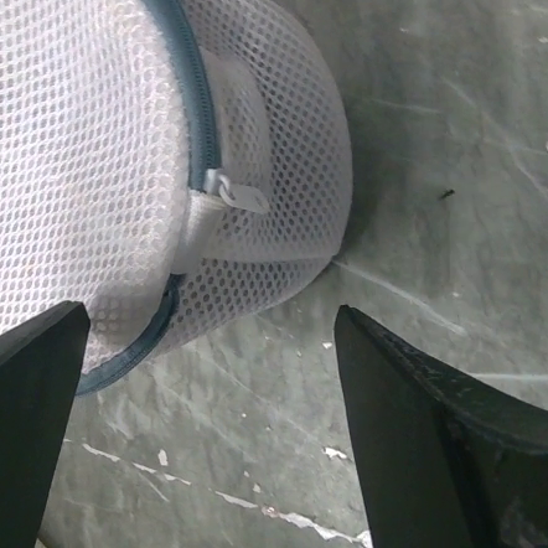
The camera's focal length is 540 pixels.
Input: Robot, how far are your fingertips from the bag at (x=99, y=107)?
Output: About 67 mm
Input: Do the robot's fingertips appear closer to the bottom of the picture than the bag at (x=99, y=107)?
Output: Yes
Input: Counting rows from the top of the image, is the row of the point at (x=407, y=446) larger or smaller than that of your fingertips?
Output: Larger
